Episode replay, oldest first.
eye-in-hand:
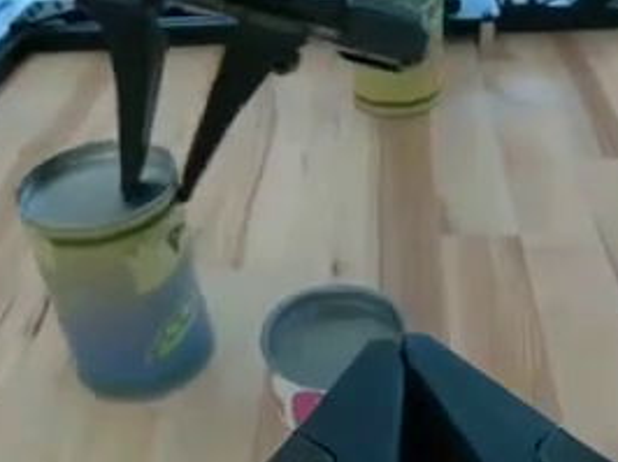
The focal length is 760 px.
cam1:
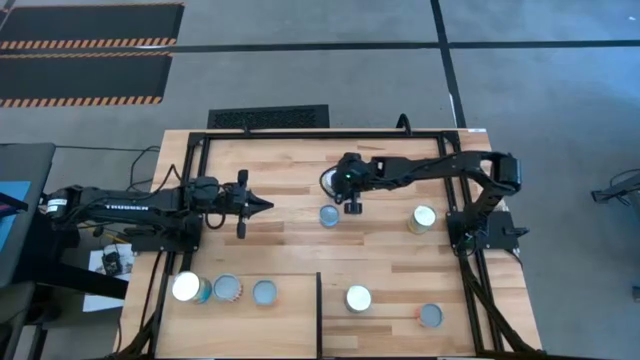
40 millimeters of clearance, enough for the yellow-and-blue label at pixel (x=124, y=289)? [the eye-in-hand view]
no
